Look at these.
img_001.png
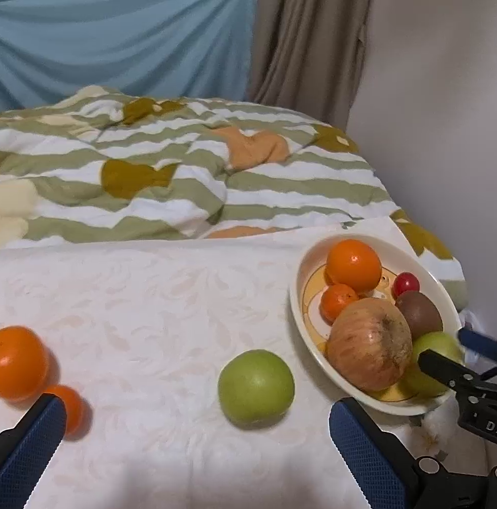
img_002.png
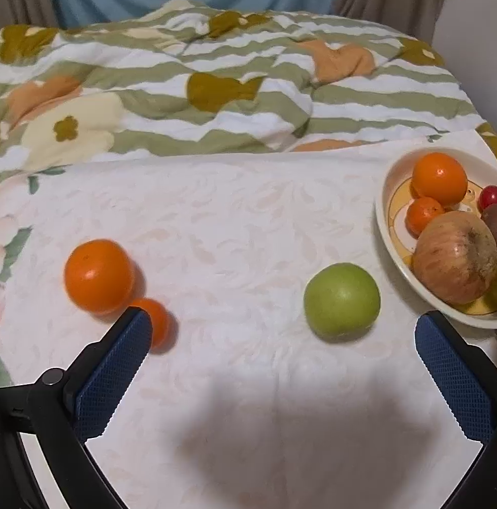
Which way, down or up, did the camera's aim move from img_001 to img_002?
down

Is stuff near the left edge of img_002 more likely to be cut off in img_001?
yes

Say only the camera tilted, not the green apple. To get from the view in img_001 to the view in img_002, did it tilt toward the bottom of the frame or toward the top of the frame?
toward the bottom of the frame

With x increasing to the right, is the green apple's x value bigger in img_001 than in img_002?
no

